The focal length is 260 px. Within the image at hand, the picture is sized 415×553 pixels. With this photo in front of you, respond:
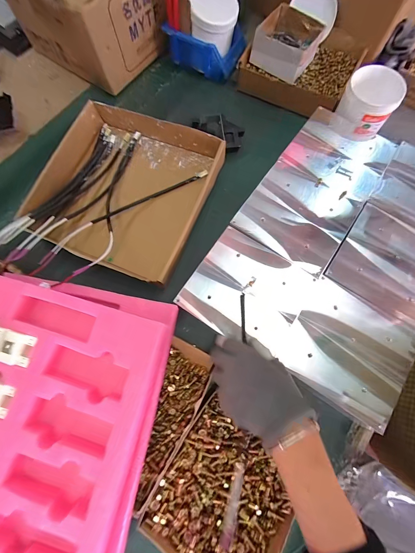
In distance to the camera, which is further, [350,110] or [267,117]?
[267,117]

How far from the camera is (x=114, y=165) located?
485 mm

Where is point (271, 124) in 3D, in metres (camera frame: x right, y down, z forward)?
(0.136, -0.323, 0.555)

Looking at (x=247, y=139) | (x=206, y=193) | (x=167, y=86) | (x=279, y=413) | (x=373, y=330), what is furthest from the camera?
(x=167, y=86)

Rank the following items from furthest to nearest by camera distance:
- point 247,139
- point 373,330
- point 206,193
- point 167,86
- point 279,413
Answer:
point 167,86
point 247,139
point 206,193
point 373,330
point 279,413

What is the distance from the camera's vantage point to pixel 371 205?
16.53 inches

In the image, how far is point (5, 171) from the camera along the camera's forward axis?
20.71 inches

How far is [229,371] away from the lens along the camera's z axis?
0.300m

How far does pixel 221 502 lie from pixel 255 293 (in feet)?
0.904

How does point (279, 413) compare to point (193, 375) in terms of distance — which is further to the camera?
point (193, 375)

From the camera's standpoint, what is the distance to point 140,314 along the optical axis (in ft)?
1.149

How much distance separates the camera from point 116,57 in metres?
0.515

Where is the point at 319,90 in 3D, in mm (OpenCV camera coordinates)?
(230, -380, 534)

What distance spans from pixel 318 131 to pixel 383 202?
174 mm

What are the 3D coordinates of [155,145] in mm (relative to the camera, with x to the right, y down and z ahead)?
(-99, -252, 501)

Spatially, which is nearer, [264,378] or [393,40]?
[264,378]

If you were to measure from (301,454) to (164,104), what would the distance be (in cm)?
64.8

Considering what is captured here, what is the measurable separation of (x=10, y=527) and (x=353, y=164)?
66.0 centimetres

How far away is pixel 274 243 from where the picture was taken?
1.317 ft

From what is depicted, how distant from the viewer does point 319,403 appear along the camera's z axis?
387mm

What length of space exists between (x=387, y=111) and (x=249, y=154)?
0.239 metres

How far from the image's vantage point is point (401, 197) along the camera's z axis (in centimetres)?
42.5

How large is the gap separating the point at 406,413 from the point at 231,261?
441mm
